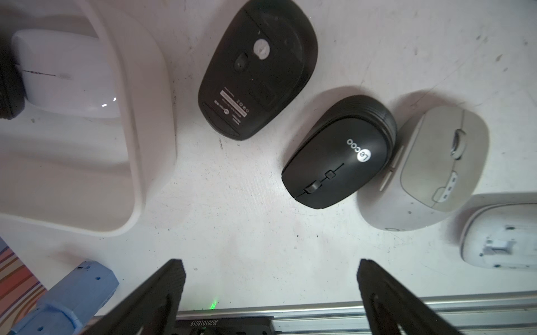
fingertips to the black mouse at [345, 149] along approach axis: 6.4 cm
lens-to-white mouse at [426, 184] distance: 12.9 cm
sideways alignment to the black mouse at [345, 149]: 5.5 cm right
the white mouse at [426, 184] side relative to gripper (left/right): right
